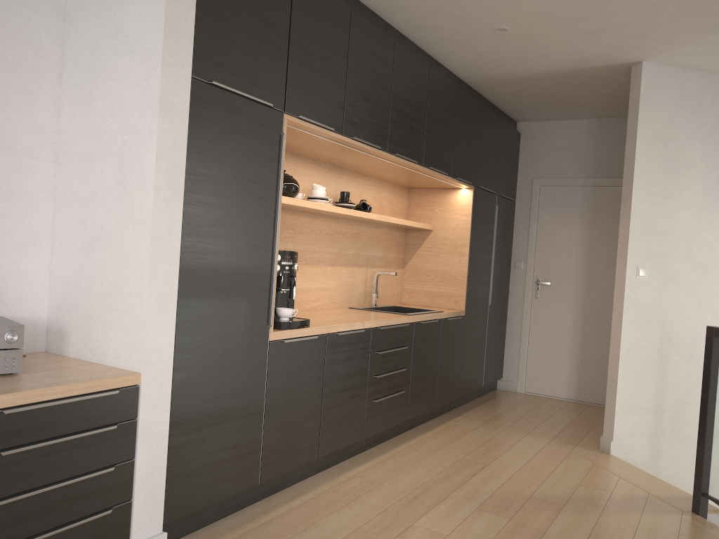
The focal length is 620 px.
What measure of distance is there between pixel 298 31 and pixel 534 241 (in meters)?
3.85

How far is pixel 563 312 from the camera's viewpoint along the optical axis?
19.7 feet

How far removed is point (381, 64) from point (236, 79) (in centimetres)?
132

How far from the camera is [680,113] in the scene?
14.2 ft

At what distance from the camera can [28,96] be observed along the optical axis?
2.49m

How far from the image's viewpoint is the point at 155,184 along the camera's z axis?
2.32 metres

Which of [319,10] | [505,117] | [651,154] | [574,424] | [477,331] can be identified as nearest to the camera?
[319,10]

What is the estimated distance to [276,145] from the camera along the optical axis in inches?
115

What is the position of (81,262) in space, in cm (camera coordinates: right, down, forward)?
(-112, -3, 252)

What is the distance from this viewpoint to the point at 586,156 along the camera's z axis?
5926 mm

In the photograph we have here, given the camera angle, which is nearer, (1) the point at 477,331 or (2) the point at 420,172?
(2) the point at 420,172

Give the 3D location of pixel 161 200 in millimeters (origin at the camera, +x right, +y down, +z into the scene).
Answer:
(-746, -261, 2351)

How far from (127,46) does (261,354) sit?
1438mm

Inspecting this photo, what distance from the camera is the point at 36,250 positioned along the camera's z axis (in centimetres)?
257

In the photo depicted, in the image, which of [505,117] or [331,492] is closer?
[331,492]

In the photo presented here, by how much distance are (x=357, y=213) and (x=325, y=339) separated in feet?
3.81

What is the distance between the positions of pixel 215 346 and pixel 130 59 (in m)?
1.20

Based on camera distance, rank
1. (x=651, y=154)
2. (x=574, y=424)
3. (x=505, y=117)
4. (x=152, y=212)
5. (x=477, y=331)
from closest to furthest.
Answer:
(x=152, y=212) < (x=651, y=154) < (x=574, y=424) < (x=477, y=331) < (x=505, y=117)

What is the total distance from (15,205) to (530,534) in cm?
267

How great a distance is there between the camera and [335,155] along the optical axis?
13.0 ft

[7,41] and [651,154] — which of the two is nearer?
[7,41]

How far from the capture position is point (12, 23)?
2.42 metres

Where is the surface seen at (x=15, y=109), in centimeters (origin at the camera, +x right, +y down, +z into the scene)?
(-136, -63, 245)
